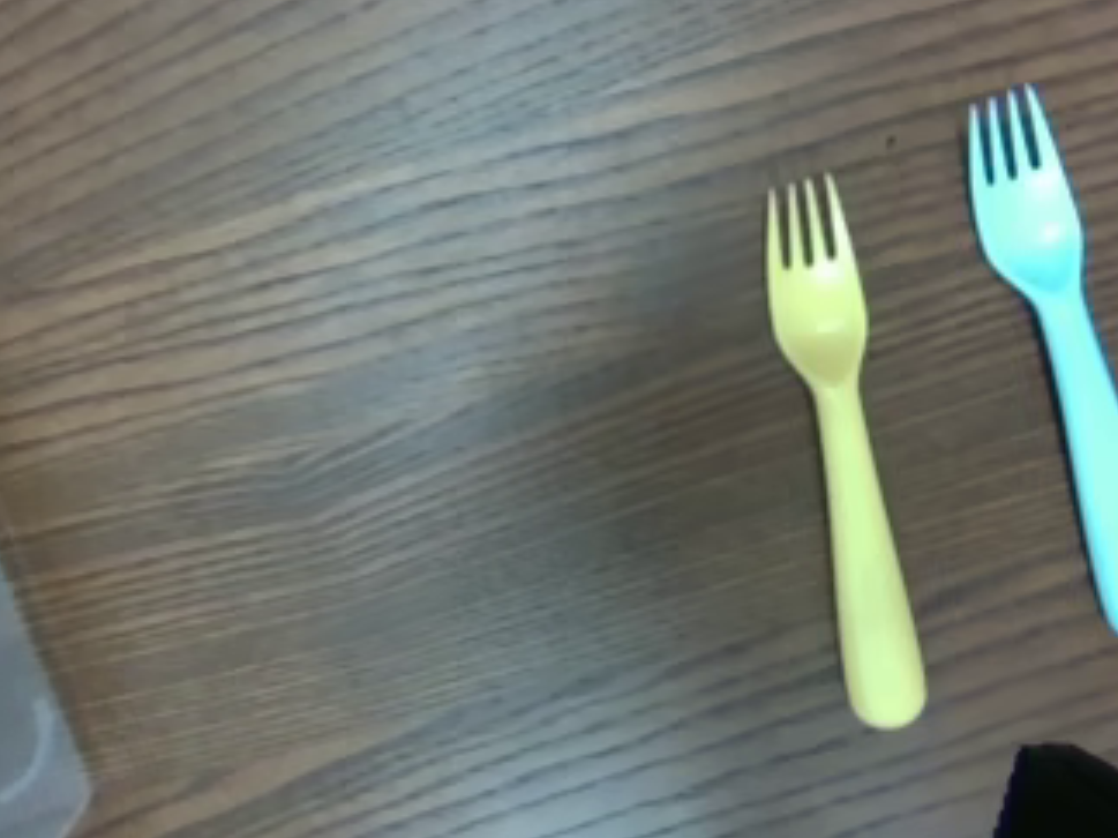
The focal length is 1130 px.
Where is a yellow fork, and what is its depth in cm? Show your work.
Pixel: (815, 285)
Endpoints: (793, 187), (900, 724)
Apparent size = √((900 − 793)² + (724 − 187)²) = 548 px
Actual size ≈ 15.7 cm
Depth = focal length × actual size ÷ apparent size = 1130 × 15.7 ÷ 548 = 32.4 cm
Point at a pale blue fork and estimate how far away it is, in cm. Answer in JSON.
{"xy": [1022, 188], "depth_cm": 29.8}
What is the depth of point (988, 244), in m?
0.304
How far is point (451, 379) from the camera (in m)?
0.333
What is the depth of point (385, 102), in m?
0.323
